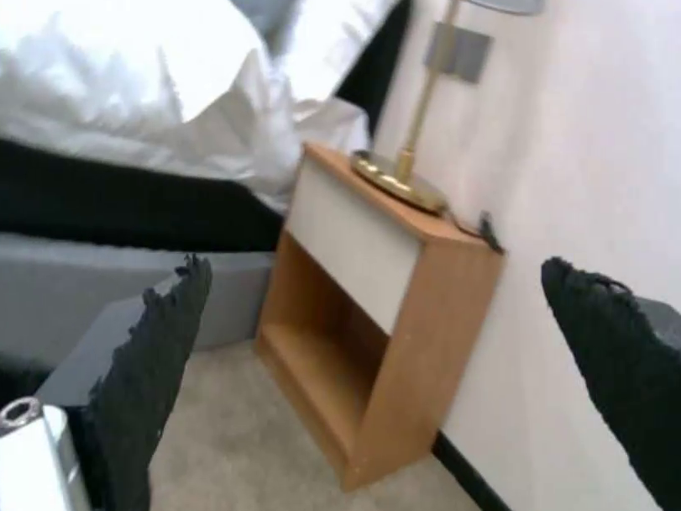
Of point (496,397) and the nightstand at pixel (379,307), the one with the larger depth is point (496,397).
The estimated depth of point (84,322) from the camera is 77.3 centimetres.
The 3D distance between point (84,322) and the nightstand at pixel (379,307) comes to 55.4 centimetres.
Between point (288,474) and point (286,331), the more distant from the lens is point (286,331).
